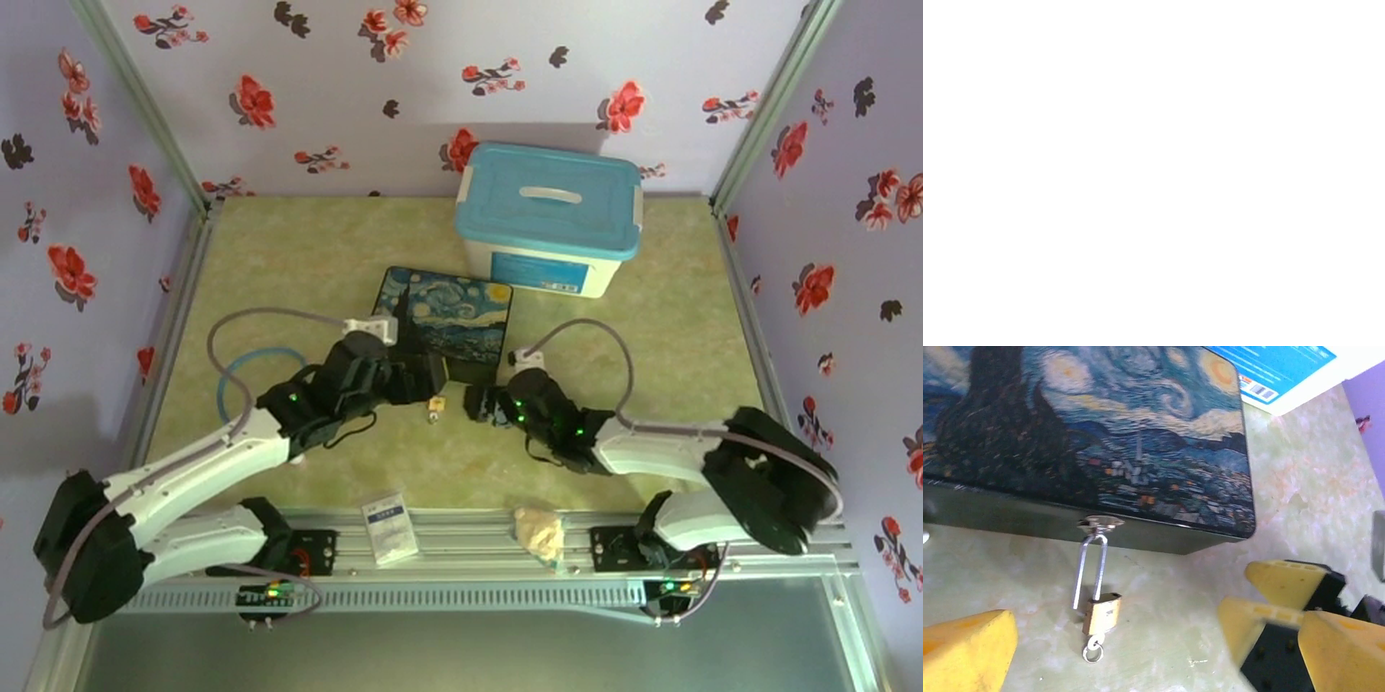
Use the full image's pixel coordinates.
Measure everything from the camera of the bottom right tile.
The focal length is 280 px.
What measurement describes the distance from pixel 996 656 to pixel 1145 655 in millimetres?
176

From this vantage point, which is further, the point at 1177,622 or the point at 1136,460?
the point at 1177,622

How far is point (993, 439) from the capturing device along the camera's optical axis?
0.146 meters

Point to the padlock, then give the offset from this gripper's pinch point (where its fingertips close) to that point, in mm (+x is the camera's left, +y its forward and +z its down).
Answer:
(1102, 612), offset (39, 114, 39)

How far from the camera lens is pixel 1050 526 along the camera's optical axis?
0.191 meters

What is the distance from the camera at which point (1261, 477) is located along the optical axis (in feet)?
1.259

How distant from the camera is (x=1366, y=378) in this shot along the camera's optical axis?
0.631 metres

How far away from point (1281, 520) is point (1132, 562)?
0.228 m

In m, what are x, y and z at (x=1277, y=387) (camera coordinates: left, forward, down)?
(-0.164, 0.373, -0.175)

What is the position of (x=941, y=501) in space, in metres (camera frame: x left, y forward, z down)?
(0.113, 0.149, -0.009)

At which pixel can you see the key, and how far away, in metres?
(1094,649), 0.221 metres

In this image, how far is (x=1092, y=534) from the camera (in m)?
0.187

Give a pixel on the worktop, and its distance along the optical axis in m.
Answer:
(1175, 591), 0.270 m

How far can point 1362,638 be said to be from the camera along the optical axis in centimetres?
7.0

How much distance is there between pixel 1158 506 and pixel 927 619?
6.40 inches

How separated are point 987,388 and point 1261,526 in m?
0.314

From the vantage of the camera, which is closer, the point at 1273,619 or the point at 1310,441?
the point at 1273,619

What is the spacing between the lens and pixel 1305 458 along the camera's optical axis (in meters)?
0.452

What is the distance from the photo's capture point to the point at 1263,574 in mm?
255

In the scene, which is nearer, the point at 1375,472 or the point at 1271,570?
the point at 1271,570
